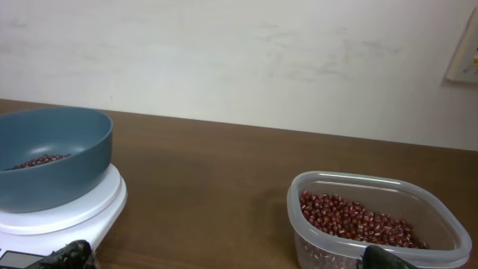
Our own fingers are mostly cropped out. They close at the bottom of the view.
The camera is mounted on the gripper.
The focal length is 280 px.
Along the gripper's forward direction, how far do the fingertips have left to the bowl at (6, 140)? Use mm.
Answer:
255 millimeters
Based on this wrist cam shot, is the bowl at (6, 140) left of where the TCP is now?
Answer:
Yes
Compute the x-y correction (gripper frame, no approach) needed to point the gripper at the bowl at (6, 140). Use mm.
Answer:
Left by 287 millimeters; down by 60 millimeters
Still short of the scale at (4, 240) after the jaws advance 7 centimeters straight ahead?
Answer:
Yes
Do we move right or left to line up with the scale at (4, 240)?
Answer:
Left
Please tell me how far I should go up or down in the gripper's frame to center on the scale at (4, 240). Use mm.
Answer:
Down by 122 millimeters
